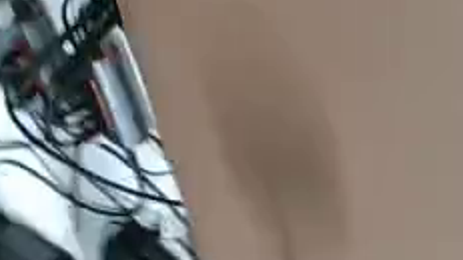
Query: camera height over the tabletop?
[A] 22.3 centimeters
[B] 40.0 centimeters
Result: B
